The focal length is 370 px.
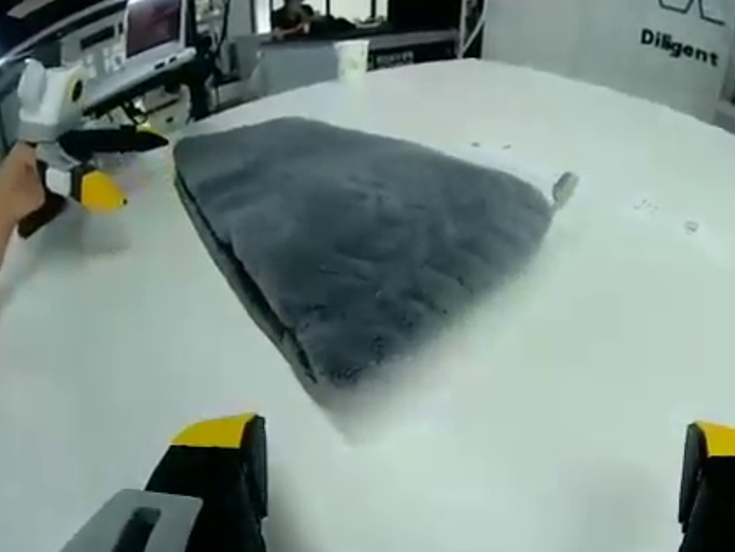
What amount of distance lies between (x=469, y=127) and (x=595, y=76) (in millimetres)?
2275

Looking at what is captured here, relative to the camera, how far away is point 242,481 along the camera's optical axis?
0.249 feet

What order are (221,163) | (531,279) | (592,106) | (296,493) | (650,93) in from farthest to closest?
(650,93)
(592,106)
(221,163)
(531,279)
(296,493)

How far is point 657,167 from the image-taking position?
1.035ft

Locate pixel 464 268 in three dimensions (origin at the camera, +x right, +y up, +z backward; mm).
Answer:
(49, 3, -184)

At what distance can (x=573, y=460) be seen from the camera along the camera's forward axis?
11.7 centimetres

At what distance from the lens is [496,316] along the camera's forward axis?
0.601 ft

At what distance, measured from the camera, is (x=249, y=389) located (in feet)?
0.54

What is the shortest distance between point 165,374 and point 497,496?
170 mm

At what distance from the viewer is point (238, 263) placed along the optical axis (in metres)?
0.23

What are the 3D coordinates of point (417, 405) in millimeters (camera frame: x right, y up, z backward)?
(19, -55, -150)

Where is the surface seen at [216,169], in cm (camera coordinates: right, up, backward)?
(-14.2, 9.1, -30.7)

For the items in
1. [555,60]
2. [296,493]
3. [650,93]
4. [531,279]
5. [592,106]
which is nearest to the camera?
[296,493]

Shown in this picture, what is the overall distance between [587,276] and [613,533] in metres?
0.15

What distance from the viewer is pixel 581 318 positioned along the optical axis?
0.17m

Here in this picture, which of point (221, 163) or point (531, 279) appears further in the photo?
point (221, 163)

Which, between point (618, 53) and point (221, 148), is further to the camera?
point (618, 53)

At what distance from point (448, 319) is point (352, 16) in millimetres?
5014

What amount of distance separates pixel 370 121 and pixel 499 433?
416 mm

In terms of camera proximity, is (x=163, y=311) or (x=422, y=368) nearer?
(x=422, y=368)

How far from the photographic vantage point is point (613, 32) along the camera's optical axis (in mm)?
1591

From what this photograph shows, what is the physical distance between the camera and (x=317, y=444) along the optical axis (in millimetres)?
141

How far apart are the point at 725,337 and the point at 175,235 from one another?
15.74 inches
